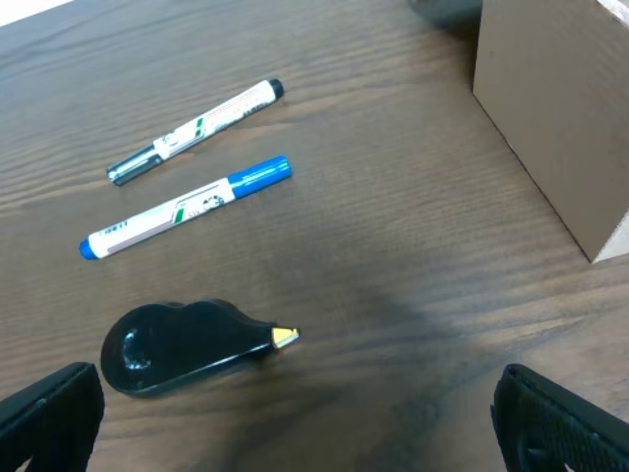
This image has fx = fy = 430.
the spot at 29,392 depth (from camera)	2.9 in
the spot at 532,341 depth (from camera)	7.4 in
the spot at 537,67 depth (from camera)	7.6 in
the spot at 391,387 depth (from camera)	7.4 in
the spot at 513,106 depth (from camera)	9.0 in
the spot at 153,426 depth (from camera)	7.8 in
